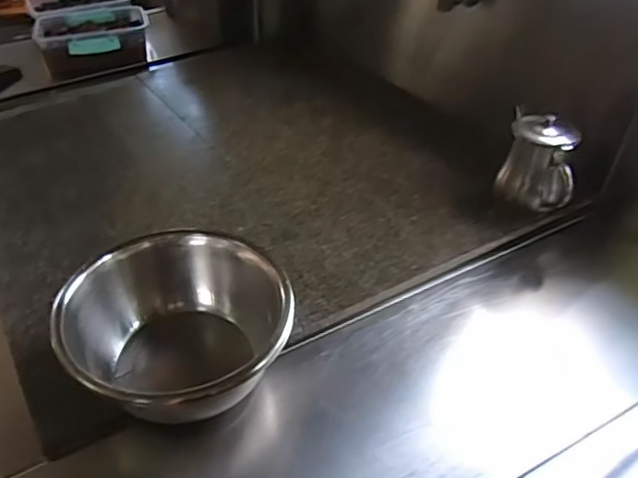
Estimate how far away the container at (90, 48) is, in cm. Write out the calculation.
Opposite edges: (34, 42), (148, 21)
True span ≈ 33.6 cm
Span in pixels = sqrt((148 - 34)^2 + (42 - 21)^2) = 116 px
Focal length ≈ 570 px
Distance from the camera = focal length * true span / span in pixels = 570 * 33.6 / 116 = 165.1 cm
